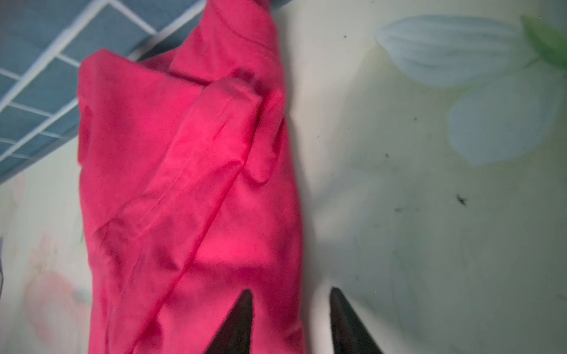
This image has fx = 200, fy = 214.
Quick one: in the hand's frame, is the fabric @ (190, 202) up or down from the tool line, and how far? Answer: up 0.8 in
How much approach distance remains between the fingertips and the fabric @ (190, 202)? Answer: about 1.9 in
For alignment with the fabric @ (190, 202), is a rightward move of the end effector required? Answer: nope
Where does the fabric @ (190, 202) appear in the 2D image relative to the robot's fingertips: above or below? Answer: above
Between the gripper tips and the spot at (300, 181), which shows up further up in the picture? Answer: the spot at (300, 181)
